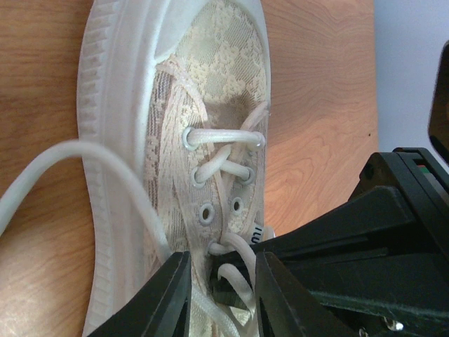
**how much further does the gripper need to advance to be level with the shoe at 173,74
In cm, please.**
Approximately 3.0 centimetres

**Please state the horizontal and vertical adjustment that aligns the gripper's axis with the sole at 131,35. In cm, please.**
Left: 3.3 centimetres, up: 7.4 centimetres

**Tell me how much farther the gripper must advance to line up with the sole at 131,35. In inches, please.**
Approximately 1.4 inches

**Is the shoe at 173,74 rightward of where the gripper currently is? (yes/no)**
No

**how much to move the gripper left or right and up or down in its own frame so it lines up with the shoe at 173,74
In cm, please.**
Left: 1.8 centimetres, up: 6.1 centimetres

